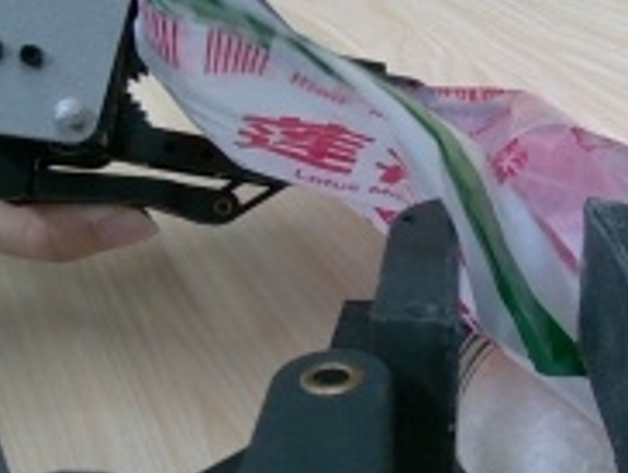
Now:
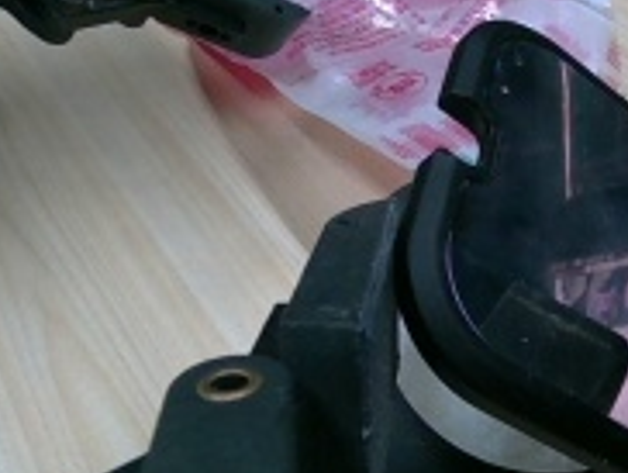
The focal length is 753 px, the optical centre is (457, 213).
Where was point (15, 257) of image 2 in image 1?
[185, 373]
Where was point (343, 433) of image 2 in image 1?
on the gripper
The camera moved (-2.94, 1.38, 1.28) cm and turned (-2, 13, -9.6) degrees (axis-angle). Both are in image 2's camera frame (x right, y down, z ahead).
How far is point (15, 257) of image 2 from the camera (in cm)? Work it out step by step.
In image 1: (185, 373)
Lens distortion: small
With the camera's turn undone = (185, 373) rotated by (2, -13, 9.6) degrees = (-51, 295)
Disparity in x = -51 − 15 = -66 px
Pixels from centre = -51 − 457 = -508 px
Depth = (focal length × move right − pixels from centre × move ahead) / disparity = (753 × (-2.94) − (-508) × 1.28) / (-66) = (-2213.82 − (-650.24)) / (-66) = -1563.58 / (-66) = 23.7 cm
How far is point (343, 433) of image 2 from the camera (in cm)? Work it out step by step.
In image 1: it moves with the camera, so can't triangulate
Depth ≈ 7.5 cm
